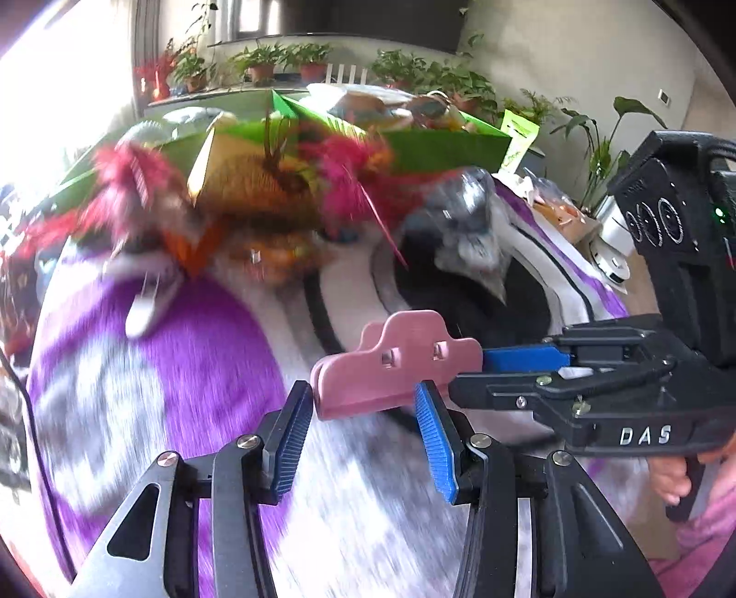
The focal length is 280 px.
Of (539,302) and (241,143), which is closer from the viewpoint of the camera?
(241,143)

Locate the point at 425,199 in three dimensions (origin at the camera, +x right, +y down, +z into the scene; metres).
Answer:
(0.040, -0.078, 0.180)

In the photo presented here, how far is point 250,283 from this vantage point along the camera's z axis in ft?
0.586

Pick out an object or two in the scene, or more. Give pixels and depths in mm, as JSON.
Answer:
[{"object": "pink plastic clip", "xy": [396, 368], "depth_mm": 123}, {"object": "gold box", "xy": [239, 180], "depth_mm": 156}]

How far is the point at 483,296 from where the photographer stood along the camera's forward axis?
20.0 centimetres

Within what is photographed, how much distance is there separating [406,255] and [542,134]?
5.337 ft

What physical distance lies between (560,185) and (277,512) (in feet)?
6.221

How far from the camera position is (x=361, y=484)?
0.391ft

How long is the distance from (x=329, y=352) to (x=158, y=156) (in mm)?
151

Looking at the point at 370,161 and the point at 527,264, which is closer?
the point at 370,161

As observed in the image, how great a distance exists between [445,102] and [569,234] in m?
1.350

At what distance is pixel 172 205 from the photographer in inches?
5.25

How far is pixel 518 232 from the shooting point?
0.267 meters

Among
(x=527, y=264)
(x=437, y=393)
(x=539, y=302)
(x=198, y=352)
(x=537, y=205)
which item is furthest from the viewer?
(x=537, y=205)

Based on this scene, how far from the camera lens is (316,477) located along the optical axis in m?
0.118

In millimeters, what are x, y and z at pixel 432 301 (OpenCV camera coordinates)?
(45, -9, 190)

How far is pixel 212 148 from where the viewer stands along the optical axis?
0.139m

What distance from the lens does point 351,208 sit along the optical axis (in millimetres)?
157
